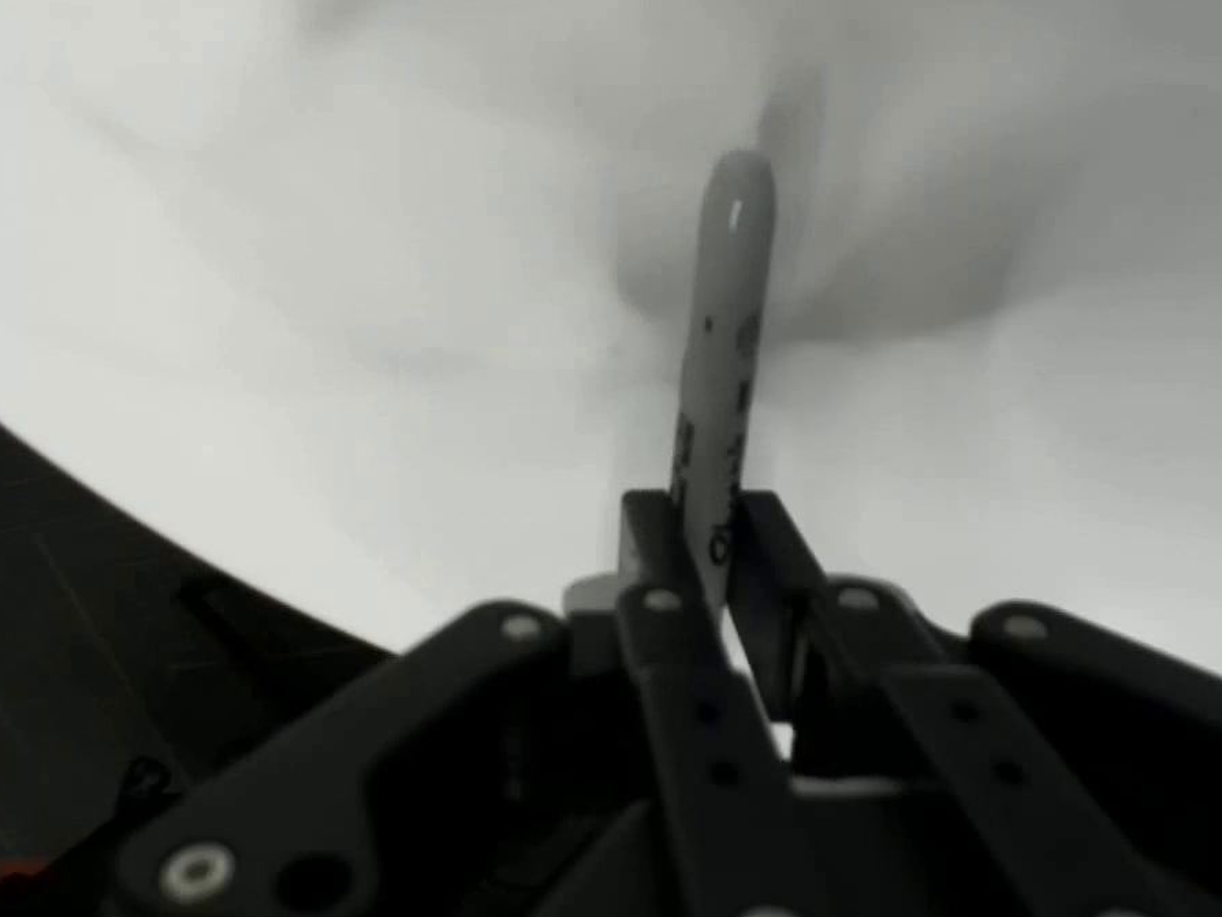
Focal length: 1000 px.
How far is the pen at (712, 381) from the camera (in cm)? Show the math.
Physical size ≈ 1.1 cm
Edge pixels: (681, 378), (751, 386)
Size in the image = √((751 - 681)² + (386 - 378)²) = 70 px
Distance from the camera = focal length · physical size / size in the image = 1000 · 1.1 / 70 = 15.7 cm
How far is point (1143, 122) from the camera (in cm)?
16.7
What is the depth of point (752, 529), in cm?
15.4
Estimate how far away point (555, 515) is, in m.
0.23
